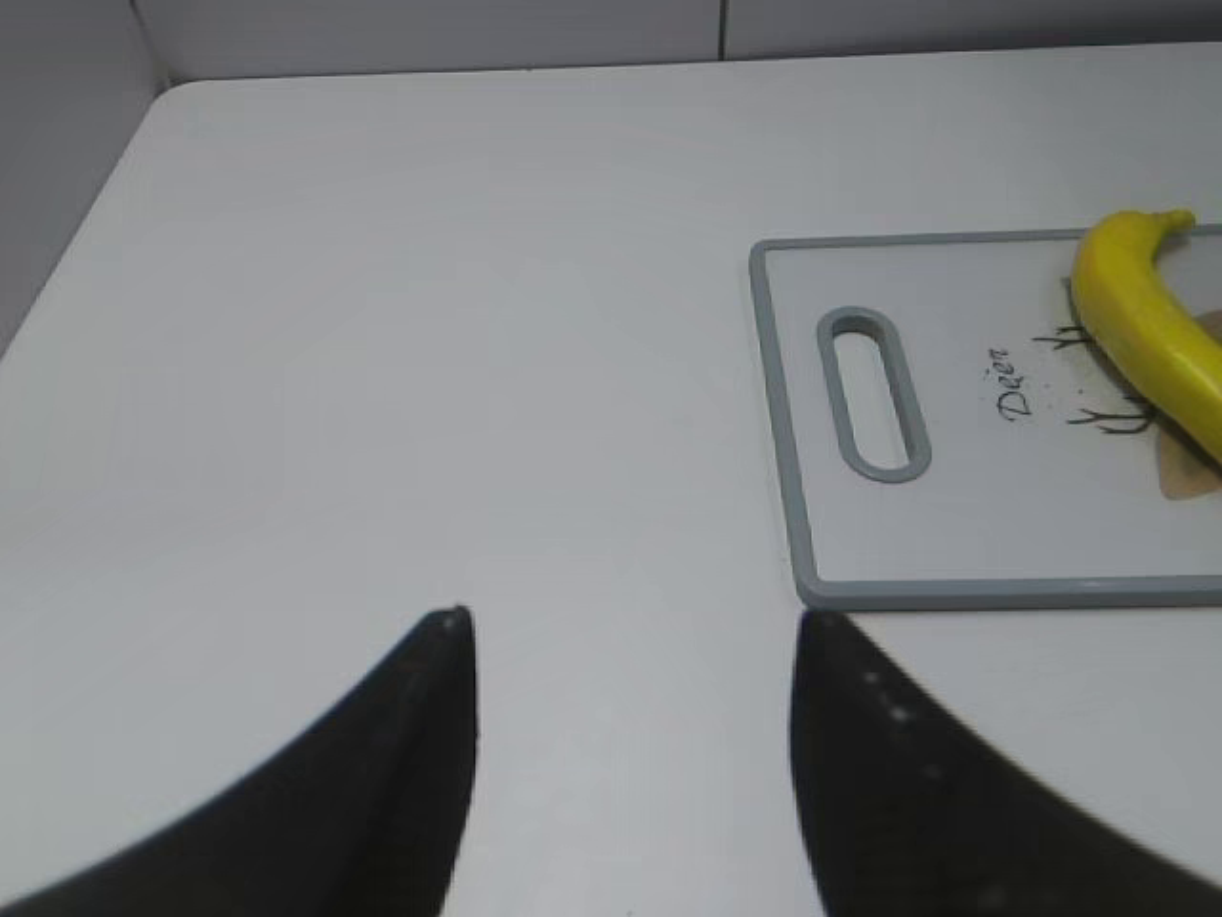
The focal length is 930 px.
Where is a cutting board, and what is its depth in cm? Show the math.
Pixel: (969, 453)
Opposite edges: (774, 428), (1160, 416)
Size in the image = √((1160 − 774)² + (428 − 416)²) = 386 px
True size ≈ 17.2 cm
Depth = focal length × true size ÷ size in the image = 930 × 17.2 ÷ 386 = 41.4 cm
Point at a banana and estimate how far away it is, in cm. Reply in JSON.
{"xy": [1131, 314], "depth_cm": 43.0}
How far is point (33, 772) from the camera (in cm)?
35.0
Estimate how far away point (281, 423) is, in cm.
45.7
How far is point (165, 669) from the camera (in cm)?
37.5
